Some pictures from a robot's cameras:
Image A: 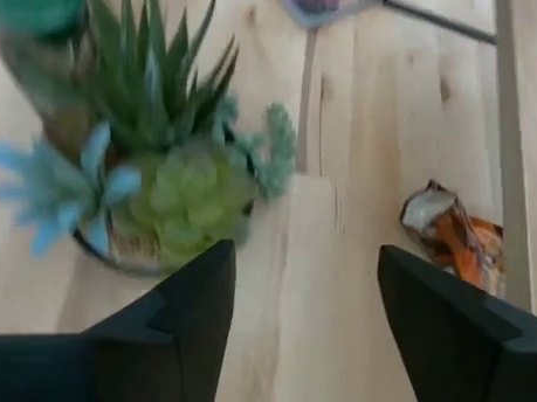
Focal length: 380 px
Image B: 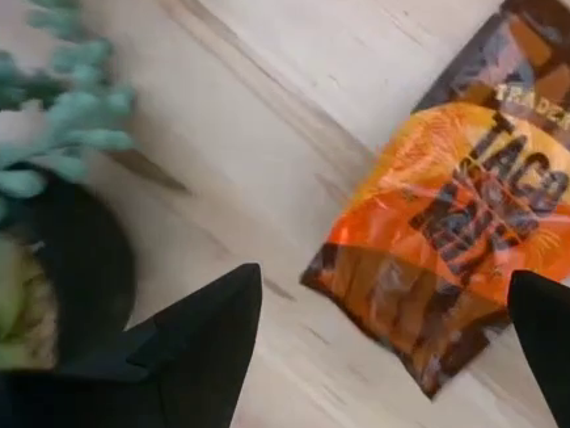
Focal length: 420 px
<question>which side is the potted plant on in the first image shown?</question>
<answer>Left.</answer>
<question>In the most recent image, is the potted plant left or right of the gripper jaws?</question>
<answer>Left.</answer>
